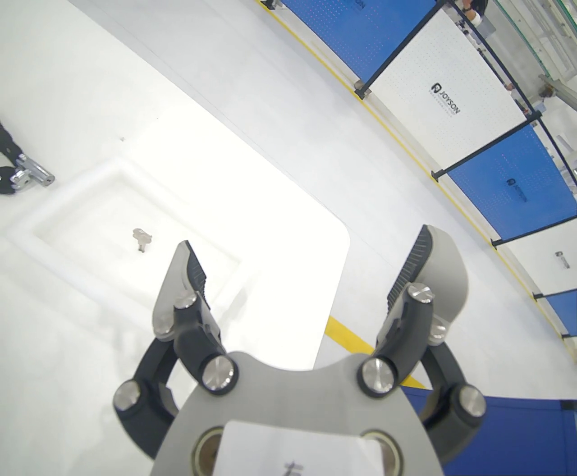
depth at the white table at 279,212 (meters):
0.47
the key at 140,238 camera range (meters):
0.28
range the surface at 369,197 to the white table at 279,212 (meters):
1.61
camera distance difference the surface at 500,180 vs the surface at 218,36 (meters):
0.80
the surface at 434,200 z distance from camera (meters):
2.64
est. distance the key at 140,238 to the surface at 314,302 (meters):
0.32
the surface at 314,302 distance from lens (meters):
0.42
